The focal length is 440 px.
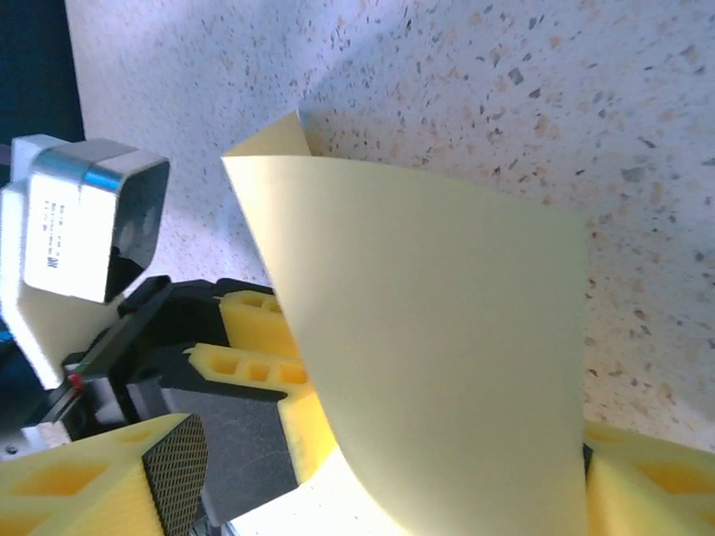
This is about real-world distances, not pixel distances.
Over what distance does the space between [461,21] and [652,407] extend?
0.377 ft

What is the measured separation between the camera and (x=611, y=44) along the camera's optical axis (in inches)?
3.86

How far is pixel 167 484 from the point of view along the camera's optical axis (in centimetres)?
7.6

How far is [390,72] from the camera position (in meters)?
0.150

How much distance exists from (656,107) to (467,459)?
0.276ft

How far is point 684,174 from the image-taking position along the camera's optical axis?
3.63 inches

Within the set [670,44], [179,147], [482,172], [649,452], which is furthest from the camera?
[179,147]

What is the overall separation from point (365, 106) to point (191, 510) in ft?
0.451

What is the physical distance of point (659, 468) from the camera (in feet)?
0.223

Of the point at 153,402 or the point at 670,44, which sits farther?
the point at 153,402

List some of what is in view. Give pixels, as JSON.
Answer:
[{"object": "curled paper", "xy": [447, 336]}]

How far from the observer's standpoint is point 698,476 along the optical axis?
0.065 meters

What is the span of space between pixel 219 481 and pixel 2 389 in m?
0.083

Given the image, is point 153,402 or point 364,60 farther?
point 364,60

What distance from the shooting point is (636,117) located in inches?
3.82

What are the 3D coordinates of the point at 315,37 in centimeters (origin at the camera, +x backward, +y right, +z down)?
(-17.7, -1.8, -9.6)

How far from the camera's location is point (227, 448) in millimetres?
138

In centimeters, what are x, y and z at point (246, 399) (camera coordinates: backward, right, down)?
(-13.2, -3.4, 3.8)
